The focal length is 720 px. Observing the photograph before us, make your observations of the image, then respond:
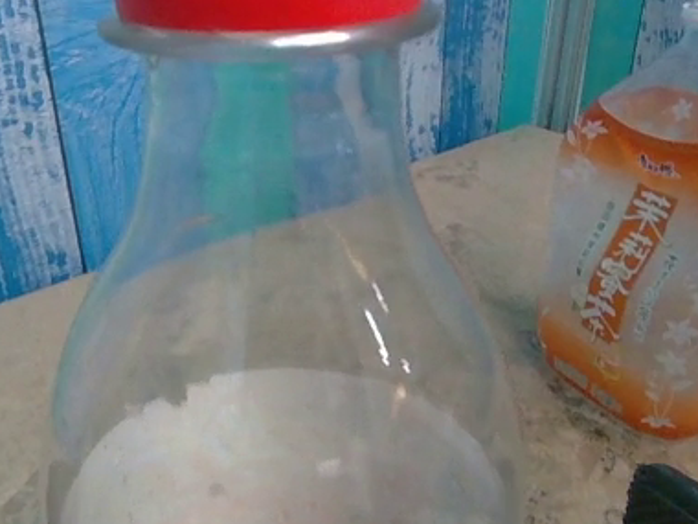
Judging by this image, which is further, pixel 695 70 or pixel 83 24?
pixel 83 24

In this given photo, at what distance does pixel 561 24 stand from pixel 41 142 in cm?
56.2

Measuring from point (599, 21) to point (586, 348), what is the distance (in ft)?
1.741

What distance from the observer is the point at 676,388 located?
32.4 cm

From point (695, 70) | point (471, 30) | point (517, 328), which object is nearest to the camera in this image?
point (695, 70)

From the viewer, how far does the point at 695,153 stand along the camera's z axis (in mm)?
296

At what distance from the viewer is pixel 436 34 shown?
67.4 cm

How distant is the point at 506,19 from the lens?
0.735 metres

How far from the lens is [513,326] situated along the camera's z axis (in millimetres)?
439

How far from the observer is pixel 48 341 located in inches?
16.18

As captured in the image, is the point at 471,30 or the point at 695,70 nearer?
the point at 695,70

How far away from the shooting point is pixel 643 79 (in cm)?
31.6

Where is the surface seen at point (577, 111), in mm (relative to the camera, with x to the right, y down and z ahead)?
(252, -167, 814)

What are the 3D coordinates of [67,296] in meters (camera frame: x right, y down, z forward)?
(-0.184, 0.023, 0.454)

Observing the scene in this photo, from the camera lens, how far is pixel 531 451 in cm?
34.3

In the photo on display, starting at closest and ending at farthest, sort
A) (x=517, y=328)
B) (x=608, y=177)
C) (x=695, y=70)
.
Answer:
(x=695, y=70) → (x=608, y=177) → (x=517, y=328)

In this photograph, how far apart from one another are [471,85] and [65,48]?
1.387 ft

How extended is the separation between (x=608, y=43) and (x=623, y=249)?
1.687 ft

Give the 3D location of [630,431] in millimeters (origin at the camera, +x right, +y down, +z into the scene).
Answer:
(136, 82, 357)

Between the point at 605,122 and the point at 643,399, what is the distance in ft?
0.414

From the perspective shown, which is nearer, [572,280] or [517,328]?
[572,280]

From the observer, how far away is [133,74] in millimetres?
480

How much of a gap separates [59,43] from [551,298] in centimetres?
33.2
